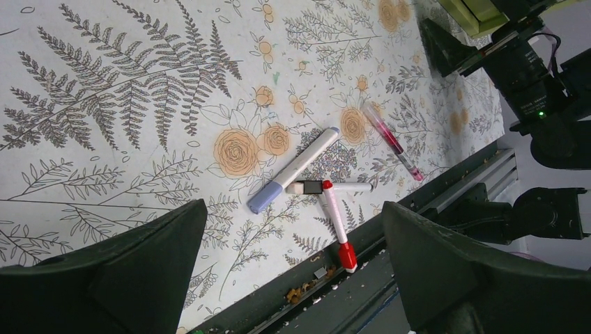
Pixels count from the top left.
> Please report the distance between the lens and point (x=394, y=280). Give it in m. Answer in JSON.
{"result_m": 0.367}
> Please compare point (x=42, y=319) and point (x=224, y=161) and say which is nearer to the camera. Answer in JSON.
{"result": "point (x=42, y=319)"}
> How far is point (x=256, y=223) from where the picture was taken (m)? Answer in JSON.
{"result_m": 0.250}
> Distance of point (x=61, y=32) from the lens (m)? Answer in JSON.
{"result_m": 0.175}
